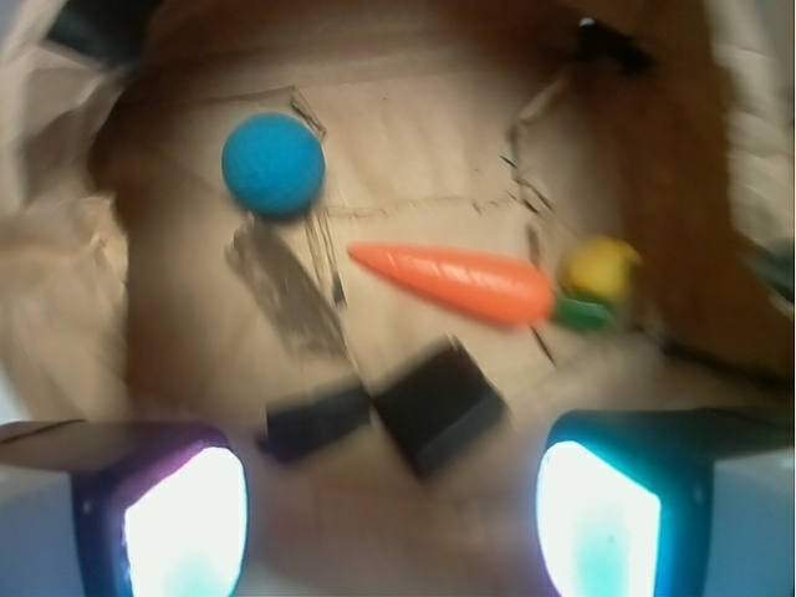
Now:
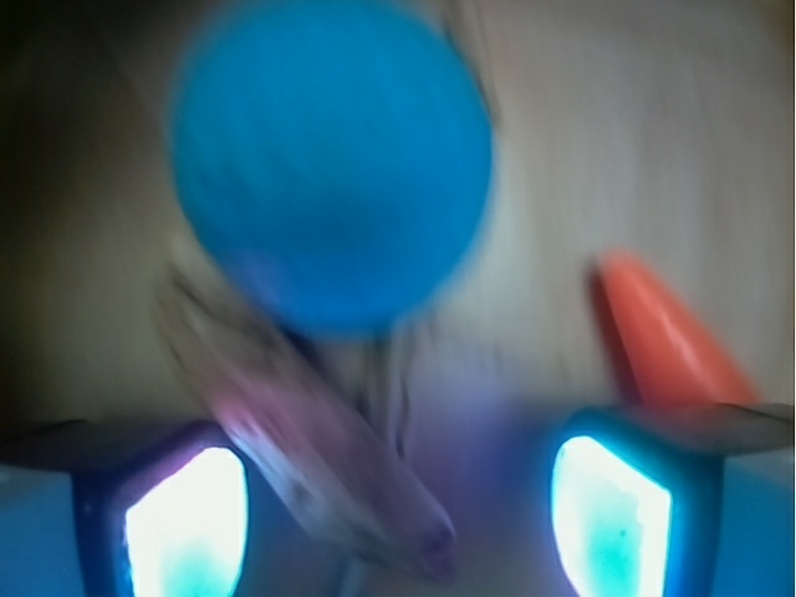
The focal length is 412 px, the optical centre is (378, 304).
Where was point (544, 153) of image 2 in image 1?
[346, 134]
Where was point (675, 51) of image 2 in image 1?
[387, 73]
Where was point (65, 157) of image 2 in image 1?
[155, 194]
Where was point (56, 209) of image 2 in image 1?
[159, 217]
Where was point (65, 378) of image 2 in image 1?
[187, 284]
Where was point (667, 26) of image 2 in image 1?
[381, 64]
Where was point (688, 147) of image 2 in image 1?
[404, 111]
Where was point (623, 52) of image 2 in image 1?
[365, 83]
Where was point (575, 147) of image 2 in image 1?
[358, 128]
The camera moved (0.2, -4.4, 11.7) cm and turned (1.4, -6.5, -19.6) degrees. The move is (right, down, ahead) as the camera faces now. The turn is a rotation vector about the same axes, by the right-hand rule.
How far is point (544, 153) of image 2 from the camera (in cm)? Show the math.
In image 1: (346, 134)
Lens distortion: small
Without the rotation = (346, 134) rotated by (-1.4, 6.5, 19.6) degrees = (449, 152)
Disparity in x = 449 - 544 = -95 px
Pixels from centre = 449 - 378 = 71 px
Depth = (focal length · move right - pixels from centre · move ahead) / disparity = (412 · 0.2 - 71 · 11.7) / (-95) = (82.4 - 830.7) / (-95) = -748.3 / (-95) = 7.9 cm
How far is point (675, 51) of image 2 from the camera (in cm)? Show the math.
In image 1: (387, 73)
Lens distortion: too large to triangulate
Estimated depth ≈ 7.5 cm
